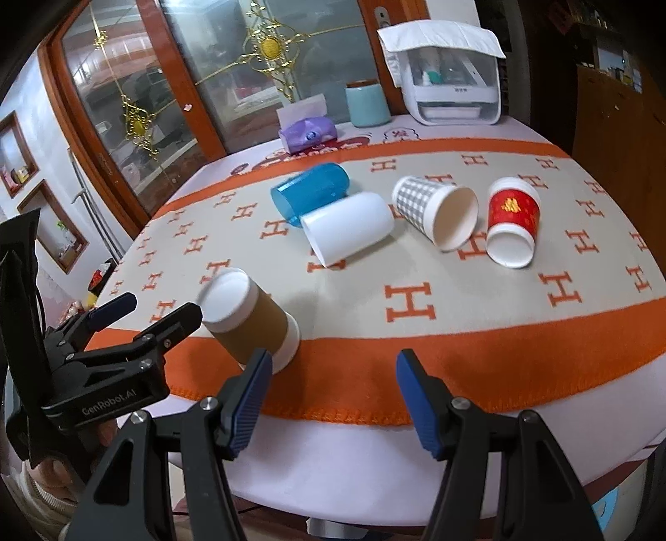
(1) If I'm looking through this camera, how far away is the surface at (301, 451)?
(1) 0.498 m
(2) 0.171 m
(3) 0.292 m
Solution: (2)
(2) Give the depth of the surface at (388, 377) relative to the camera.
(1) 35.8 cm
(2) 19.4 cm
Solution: (2)
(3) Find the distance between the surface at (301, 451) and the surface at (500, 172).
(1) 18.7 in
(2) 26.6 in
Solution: (1)
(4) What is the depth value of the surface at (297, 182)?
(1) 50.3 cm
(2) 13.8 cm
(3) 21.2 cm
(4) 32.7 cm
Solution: (4)
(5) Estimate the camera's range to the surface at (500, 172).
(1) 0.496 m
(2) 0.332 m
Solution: (2)
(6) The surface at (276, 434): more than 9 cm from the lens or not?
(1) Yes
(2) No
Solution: (1)
